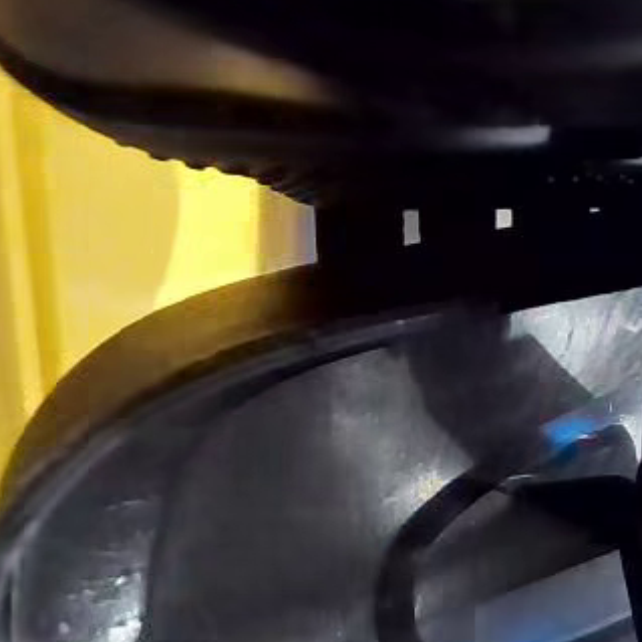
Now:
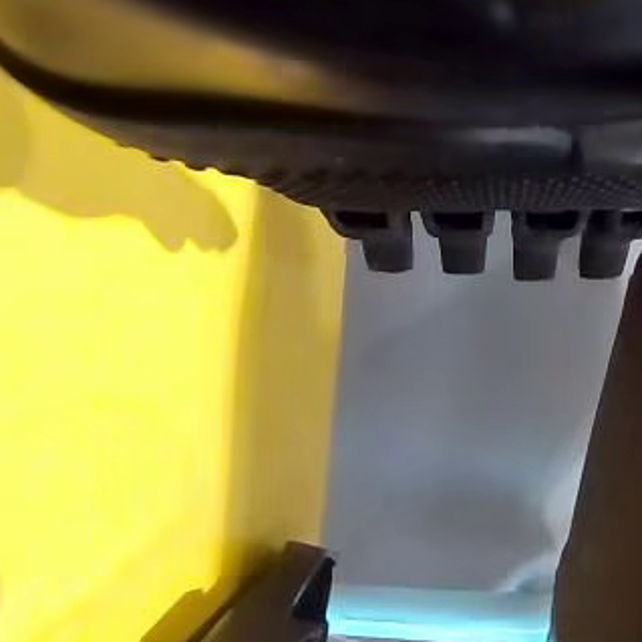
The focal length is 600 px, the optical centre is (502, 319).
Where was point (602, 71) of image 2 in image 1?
on the gripper
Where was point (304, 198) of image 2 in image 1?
on the gripper
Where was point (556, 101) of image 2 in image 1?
on the gripper
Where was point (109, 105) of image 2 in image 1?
on the gripper
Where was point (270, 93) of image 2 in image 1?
on the gripper
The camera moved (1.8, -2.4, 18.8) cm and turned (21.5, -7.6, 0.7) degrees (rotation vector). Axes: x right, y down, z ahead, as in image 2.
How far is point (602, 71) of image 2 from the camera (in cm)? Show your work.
Same point in image 1: it moves with the camera, so can't triangulate
Depth by eye ≈ 4.5 cm
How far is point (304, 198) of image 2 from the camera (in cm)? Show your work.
Same point in image 1: it moves with the camera, so can't triangulate
Depth by eye ≈ 8.9 cm
